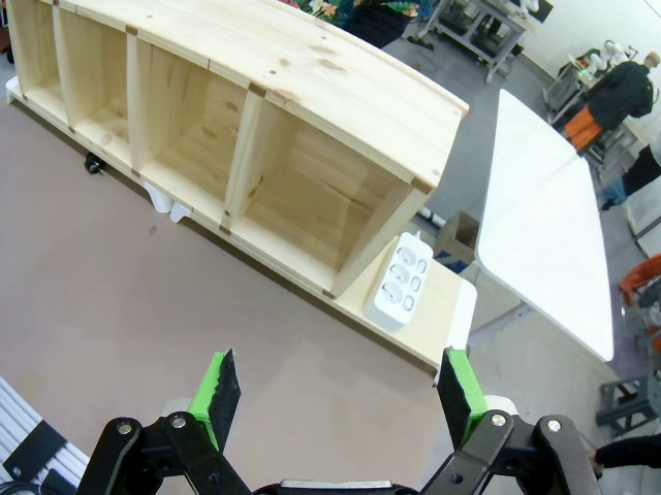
Which has more distance from the camera: the spot at pixel column 631, row 425 or the power strip located at column 403, row 284?
Answer: The spot at pixel column 631, row 425.
Which has more distance from the camera: the spot at pixel column 441, row 110 or the spot at pixel column 538, row 53?
Answer: The spot at pixel column 538, row 53.
Which has more distance from the camera: the spot at pixel column 542, row 110 or the spot at pixel column 294, row 184?
Answer: The spot at pixel column 542, row 110.
Which has more distance from the camera: the spot at pixel column 399, row 221 or the spot at pixel column 595, row 349?
Answer: The spot at pixel column 595, row 349.
I'd like to know the distance between the spot at pixel column 631, row 425 and the spot at pixel column 542, row 110. Round it.
Answer: 406 centimeters.
What's the spatial distance between the power strip located at column 403, row 284 and the spot at pixel column 538, row 53? Round it.
Answer: 602 centimeters.
What's the length of the vector from the spot at pixel column 294, row 184 to the spot at pixel column 399, row 221? Round it.
Answer: 30 centimeters.
